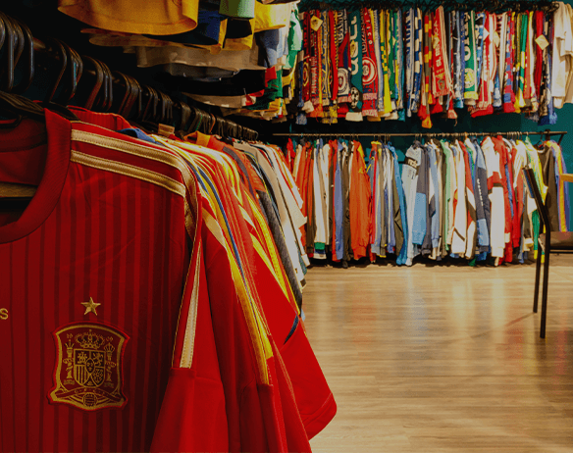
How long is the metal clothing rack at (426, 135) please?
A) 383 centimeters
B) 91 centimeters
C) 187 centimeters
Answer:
C
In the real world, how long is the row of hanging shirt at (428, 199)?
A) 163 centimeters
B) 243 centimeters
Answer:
A
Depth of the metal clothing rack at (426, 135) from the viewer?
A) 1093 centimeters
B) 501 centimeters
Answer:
B
